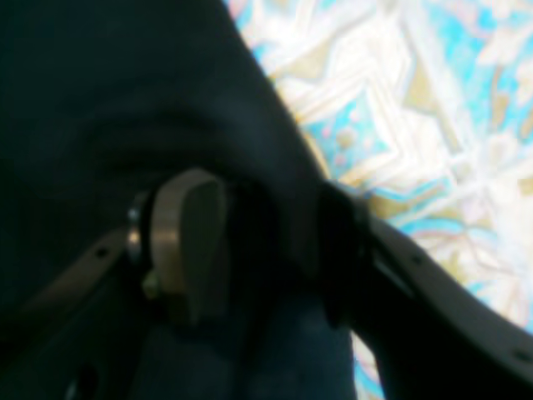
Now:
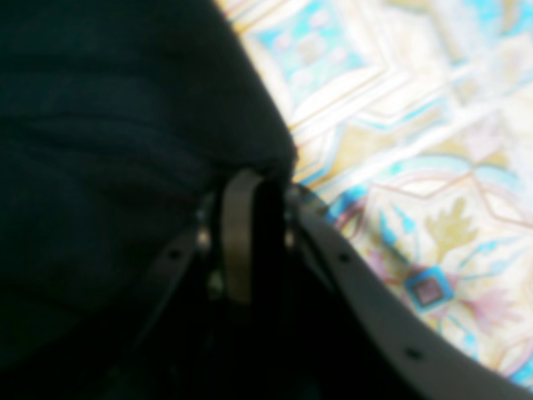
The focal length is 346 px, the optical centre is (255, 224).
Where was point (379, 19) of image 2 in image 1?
[398, 118]
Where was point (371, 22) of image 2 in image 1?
[392, 121]
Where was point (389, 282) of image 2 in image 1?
hidden
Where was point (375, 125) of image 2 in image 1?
[393, 194]
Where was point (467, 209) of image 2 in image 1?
[460, 259]
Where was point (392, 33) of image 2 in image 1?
[408, 129]
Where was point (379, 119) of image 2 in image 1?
[396, 190]
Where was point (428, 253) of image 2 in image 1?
hidden
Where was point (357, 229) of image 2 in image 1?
hidden
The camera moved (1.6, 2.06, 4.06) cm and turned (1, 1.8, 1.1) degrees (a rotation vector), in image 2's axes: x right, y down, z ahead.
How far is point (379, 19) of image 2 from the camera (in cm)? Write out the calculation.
In image 1: (398, 118)
Lens distortion: small
Corrected for the turn = (398, 118) rotated by (-1, -1.8, -1.1) degrees = (383, 123)
Parallax in y = 123 - 19 = 104 px
Pixels from centre = 123 - 224 = -101 px
Depth = (focal length * move down - pixels from centre * move ahead) / parallax = (346 * 2.06 - (-101) * 4.06) / 104 = (712.76 - (-410.06)) / 104 = 1122.82 / 104 = 10.8 cm
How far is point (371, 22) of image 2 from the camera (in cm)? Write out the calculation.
In image 1: (392, 121)
Lens distortion: small
Corrected for the turn = (392, 121) rotated by (-1, -1.8, -1.1) degrees = (377, 126)
Parallax in y = 126 - 22 = 104 px
Pixels from centre = 126 - 224 = -98 px
Depth = (focal length * move down - pixels from centre * move ahead) / parallax = (346 * 2.06 - (-98) * 4.06) / 104 = (712.76 - (-397.88)) / 104 = 1110.64 / 104 = 10.7 cm
